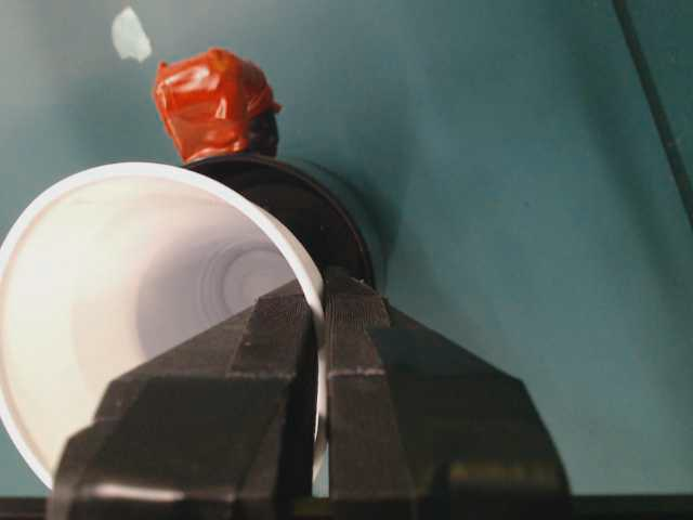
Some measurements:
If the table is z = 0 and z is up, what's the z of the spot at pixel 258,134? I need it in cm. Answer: ~6.1cm
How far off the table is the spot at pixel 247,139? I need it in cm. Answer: ~6.4cm
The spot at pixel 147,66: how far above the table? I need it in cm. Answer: ~0.0cm
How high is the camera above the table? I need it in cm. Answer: ~23.2cm
